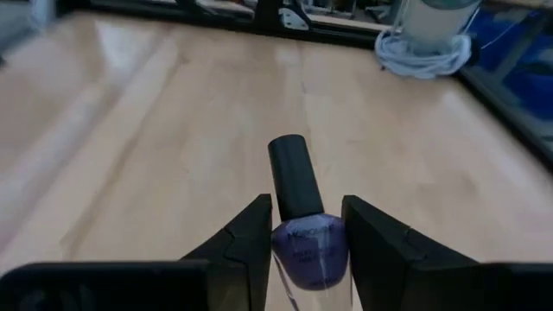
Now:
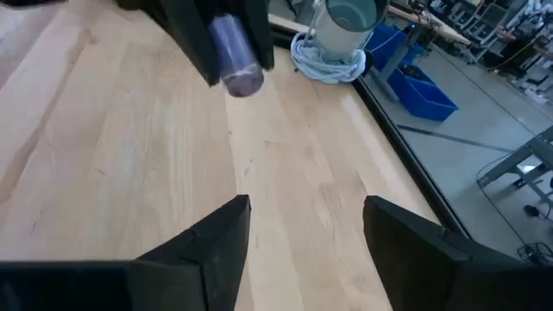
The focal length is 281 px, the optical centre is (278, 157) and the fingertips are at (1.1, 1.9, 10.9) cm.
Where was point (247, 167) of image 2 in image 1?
[328, 165]
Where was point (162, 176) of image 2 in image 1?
[240, 175]
